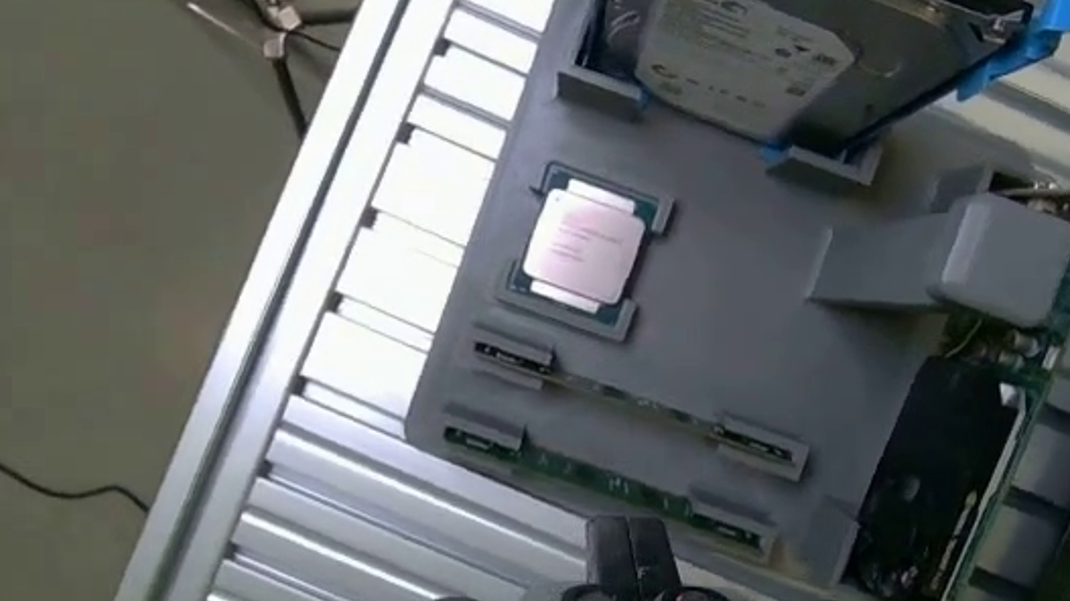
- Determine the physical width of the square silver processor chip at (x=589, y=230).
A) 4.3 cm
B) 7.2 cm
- A
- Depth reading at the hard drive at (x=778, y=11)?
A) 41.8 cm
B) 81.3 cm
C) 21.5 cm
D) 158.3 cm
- C
